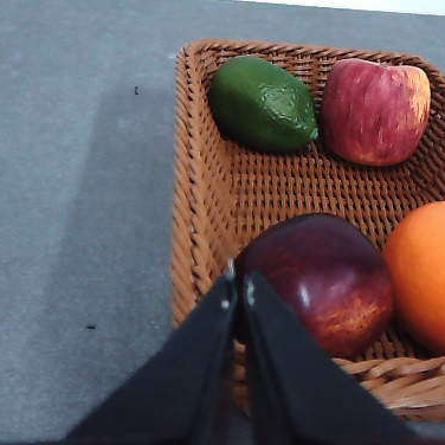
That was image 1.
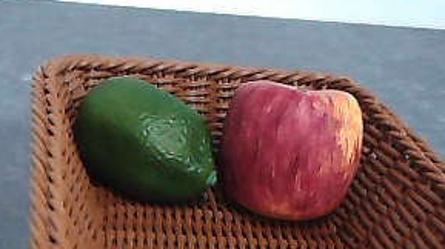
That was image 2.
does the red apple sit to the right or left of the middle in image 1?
right
